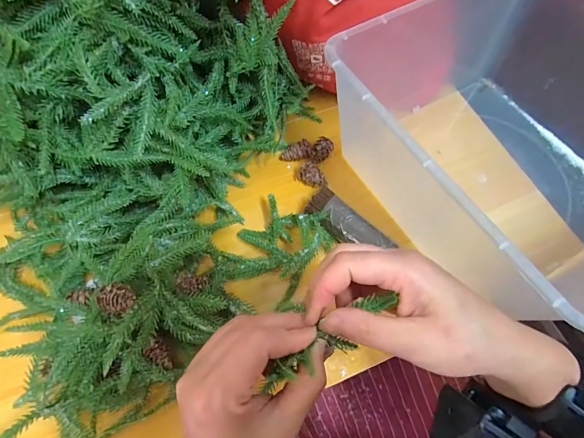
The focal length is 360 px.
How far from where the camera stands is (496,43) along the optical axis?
1.494ft

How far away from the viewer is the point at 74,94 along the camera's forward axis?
296 millimetres

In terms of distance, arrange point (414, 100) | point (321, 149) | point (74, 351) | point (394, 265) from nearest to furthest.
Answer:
point (394, 265)
point (74, 351)
point (321, 149)
point (414, 100)

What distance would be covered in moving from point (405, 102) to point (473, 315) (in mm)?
363

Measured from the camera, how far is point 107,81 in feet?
0.936

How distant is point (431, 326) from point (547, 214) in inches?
12.02

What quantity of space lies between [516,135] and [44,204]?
0.548 m

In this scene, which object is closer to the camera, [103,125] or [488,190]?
[103,125]

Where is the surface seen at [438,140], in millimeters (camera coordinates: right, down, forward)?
(180, -97, 442)

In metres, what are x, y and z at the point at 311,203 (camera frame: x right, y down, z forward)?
(0.021, -0.017, 0.382)

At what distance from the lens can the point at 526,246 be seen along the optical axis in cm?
39.7

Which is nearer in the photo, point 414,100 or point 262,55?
point 262,55

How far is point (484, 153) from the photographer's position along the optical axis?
1.416 ft

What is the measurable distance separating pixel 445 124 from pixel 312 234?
9.53 inches

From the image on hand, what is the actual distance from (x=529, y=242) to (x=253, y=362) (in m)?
0.361

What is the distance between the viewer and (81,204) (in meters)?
0.350

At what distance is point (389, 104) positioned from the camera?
49.5 centimetres

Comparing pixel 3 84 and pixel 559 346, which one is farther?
pixel 3 84

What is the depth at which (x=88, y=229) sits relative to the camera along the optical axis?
31.3 cm

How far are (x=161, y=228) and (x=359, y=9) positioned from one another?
10.91 inches

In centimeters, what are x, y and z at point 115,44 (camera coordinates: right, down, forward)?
(-14.0, -13.9, 28.6)

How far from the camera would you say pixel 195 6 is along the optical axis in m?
0.336

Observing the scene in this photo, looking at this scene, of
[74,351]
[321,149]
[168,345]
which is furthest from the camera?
[321,149]
